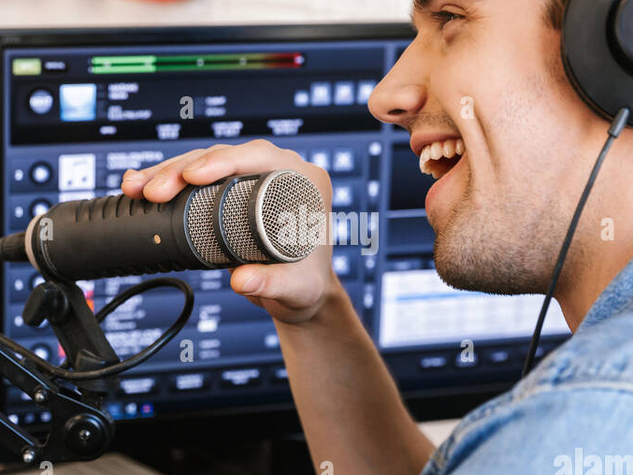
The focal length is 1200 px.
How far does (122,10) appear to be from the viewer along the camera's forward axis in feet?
6.11

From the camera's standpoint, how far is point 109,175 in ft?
3.79

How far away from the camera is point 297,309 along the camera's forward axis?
102 centimetres

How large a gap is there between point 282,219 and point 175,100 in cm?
46

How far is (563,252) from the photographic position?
0.75m

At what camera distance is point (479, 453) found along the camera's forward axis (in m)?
0.56

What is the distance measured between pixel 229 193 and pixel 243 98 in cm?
46

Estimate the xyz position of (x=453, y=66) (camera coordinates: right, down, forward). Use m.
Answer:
(0.09, -0.11, 0.81)

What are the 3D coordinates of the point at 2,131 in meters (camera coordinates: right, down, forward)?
(-0.29, -0.10, 1.11)

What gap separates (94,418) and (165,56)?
506 mm

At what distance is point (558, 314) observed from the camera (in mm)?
1282

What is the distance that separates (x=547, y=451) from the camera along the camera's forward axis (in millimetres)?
516

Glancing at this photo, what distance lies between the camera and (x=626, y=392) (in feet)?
1.72

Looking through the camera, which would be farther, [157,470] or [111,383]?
[157,470]

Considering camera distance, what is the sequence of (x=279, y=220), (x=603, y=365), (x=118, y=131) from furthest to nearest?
(x=118, y=131)
(x=279, y=220)
(x=603, y=365)

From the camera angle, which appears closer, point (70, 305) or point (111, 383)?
point (70, 305)

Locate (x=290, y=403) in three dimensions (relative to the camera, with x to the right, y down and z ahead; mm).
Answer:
(-28, 174, 1258)

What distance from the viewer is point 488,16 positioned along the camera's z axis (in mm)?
807

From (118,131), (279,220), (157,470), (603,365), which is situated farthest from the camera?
(157,470)

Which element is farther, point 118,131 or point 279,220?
point 118,131

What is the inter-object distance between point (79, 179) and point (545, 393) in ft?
2.27

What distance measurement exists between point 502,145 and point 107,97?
479 mm

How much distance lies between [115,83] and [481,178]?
18.2 inches
